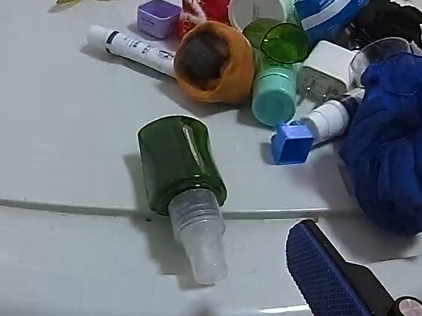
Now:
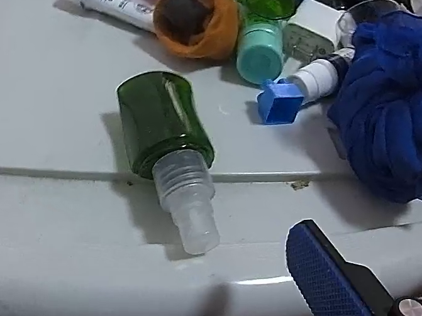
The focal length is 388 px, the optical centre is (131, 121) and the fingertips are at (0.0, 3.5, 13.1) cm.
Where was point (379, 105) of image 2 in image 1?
[384, 143]
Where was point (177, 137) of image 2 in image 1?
[192, 177]
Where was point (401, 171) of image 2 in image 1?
[404, 205]
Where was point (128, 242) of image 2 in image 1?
[144, 273]
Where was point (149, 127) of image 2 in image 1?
[166, 167]
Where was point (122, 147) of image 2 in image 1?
[142, 186]
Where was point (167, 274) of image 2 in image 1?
[179, 301]
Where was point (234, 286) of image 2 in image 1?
[242, 314]
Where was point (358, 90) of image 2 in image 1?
[364, 130]
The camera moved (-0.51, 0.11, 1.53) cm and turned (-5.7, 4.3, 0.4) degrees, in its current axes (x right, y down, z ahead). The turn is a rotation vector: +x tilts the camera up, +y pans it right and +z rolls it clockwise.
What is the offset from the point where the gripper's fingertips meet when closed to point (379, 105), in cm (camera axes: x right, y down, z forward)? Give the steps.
In image 1: (384, 143)
Lens distortion: significant, but it mostly cancels in the depth
With the camera's turn undone = (384, 143) rotated by (5.7, -4.3, -0.4) degrees = (344, 103)
Disparity in x = 344 - 379 = -35 px
Pixels from centre = 344 - 131 = 213 px
Depth = (focal length × move right - pixels from centre × move ahead) / disparity = (388 × (-0.51) - 213 × 1.53) / (-35) = (-197.88 - 325.89) / (-35) = -523.77 / (-35) = 15.0 cm
Right of the camera ≈ 11.2 cm
Down from the camera ≈ -0.7 cm
Offset = (right, down, depth) - fingertips = (11.2, -0.7, 15.0) - (0.0, 3.5, 13.1) = (11.2, -4.2, 1.9) cm
Between the fingers? no
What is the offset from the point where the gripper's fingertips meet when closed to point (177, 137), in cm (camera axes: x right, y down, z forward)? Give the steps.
In image 1: (192, 177)
Lens distortion: small
With the camera's turn undone = (192, 177) rotated by (5.7, -4.3, -0.4) degrees = (162, 137)
Disparity in x = 162 - 177 = -15 px
Pixels from centre = 162 - 131 = 31 px
Depth = (focal length × move right - pixels from centre × move ahead) / disparity = (388 × (-0.51) - 31 × 1.53) / (-15) = (-197.88 - 47.43) / (-15) = -245.31 / (-15) = 16.4 cm
Right of the camera = (x - centre x) × depth / focal length = (177 - 131) × 16.4 / 388 = 1.9 cm
Down from the camera = (y - centre y) × depth / focal length = (137 - 121) × 16.4 / 388 = 0.7 cm
Offset = (right, down, depth) - fingertips = (1.9, 0.7, 16.4) - (0.0, 3.5, 13.1) = (1.9, -2.8, 3.3) cm
Between the fingers? no
